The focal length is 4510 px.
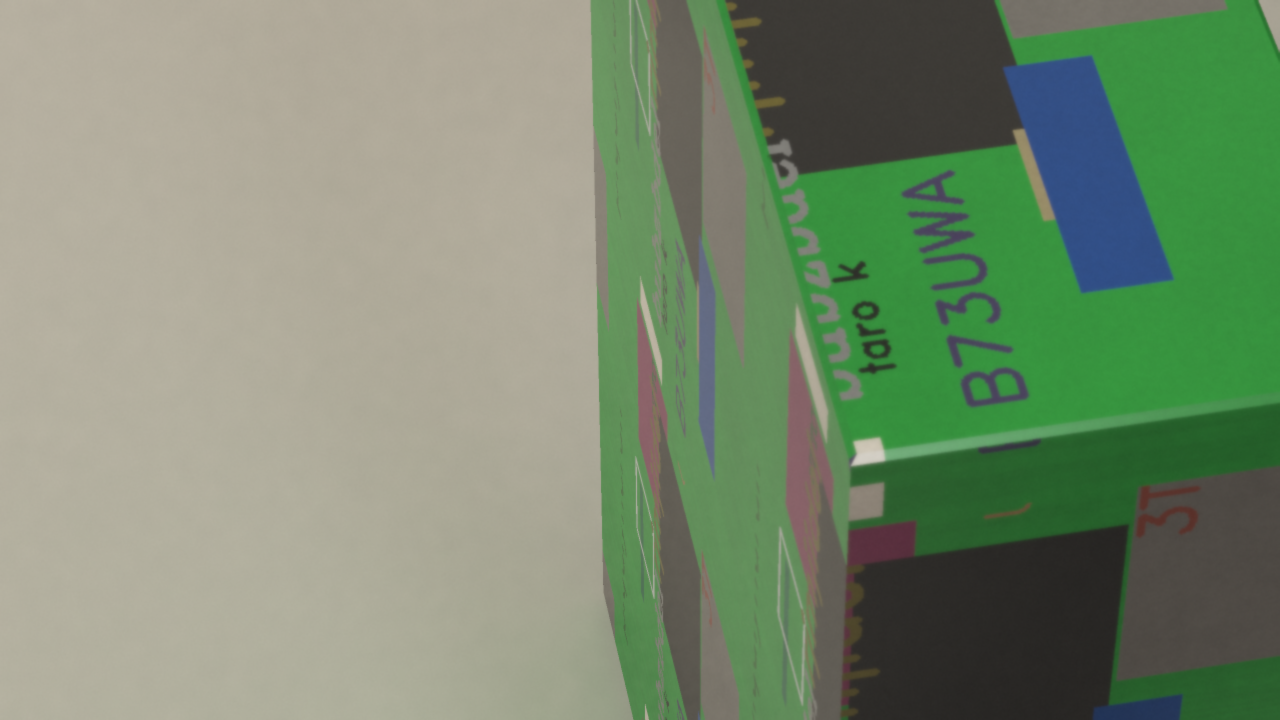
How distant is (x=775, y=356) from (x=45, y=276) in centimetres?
29.0

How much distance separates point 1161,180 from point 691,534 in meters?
0.128

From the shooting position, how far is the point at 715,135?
20.49 inches

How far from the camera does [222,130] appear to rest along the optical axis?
788 mm

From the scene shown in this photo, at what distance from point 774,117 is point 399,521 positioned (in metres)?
0.248

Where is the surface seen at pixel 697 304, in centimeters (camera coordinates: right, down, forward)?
(0.7, -0.7, 55.7)

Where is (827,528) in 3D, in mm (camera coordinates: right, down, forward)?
(20, 18, 480)

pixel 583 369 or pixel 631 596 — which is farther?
pixel 583 369

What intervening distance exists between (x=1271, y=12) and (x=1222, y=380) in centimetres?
35.1

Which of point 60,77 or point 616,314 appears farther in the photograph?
point 60,77

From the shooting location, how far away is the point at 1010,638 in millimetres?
485

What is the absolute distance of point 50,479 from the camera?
0.734m

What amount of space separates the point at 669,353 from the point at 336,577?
0.144m

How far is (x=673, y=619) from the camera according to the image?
2.062ft

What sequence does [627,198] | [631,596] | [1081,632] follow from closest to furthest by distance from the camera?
[1081,632] → [627,198] → [631,596]

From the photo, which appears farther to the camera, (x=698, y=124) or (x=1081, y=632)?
(x=698, y=124)

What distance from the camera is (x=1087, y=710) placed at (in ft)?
1.630

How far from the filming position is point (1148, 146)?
488 millimetres

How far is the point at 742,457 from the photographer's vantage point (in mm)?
536

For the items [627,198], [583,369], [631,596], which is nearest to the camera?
[627,198]

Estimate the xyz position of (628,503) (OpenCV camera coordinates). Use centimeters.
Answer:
(-0.2, 2.1, 66.3)

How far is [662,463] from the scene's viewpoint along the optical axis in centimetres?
61.5

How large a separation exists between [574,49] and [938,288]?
1.093 ft
